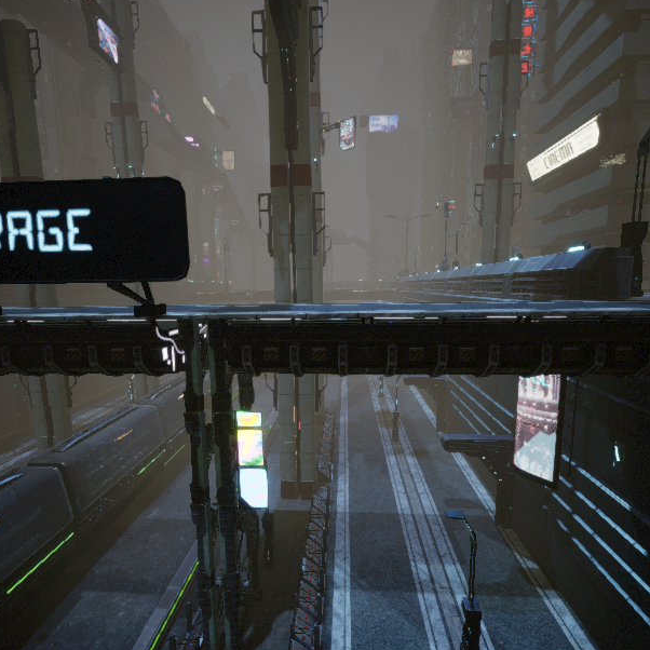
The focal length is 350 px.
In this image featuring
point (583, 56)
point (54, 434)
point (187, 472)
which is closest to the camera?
point (54, 434)

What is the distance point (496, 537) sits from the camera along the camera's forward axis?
17.4 meters

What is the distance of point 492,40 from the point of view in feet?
89.1

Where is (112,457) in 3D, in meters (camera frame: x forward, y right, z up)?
(19.13, -11.91, -7.44)

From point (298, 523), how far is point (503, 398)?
1331 cm

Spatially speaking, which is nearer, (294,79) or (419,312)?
(419,312)

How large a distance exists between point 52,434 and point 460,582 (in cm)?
2444

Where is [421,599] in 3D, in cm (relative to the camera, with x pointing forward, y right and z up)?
(1393, 395, -1127)

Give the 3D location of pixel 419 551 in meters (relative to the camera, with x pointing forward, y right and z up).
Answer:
(16.55, 4.57, -10.99)

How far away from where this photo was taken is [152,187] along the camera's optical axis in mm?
6928

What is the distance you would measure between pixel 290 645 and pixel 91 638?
8653 millimetres

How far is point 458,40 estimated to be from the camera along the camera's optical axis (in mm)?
62178

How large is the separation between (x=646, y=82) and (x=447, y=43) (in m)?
57.8

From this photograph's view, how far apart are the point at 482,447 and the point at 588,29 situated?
35.7m

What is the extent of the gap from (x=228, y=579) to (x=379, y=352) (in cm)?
884

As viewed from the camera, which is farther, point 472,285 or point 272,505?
point 472,285

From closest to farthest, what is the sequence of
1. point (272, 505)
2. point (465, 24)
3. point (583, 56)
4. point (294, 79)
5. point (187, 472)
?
1. point (294, 79)
2. point (272, 505)
3. point (187, 472)
4. point (583, 56)
5. point (465, 24)

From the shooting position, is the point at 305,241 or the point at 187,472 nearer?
the point at 305,241

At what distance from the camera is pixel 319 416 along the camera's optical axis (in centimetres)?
3114

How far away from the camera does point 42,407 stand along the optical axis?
21297mm

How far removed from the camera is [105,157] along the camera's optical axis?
6055 centimetres

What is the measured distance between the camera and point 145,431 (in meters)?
23.1

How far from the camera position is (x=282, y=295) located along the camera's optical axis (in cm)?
1937
